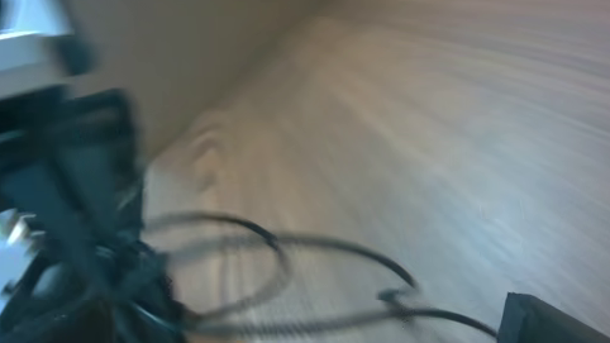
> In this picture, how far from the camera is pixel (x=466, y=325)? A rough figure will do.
11 in
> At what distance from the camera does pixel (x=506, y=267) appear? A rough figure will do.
11 in
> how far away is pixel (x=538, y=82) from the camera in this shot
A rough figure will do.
14 in
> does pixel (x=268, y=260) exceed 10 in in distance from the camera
yes
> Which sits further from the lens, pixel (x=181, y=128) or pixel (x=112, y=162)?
pixel (x=181, y=128)
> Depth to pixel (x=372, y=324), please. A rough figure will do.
13 in
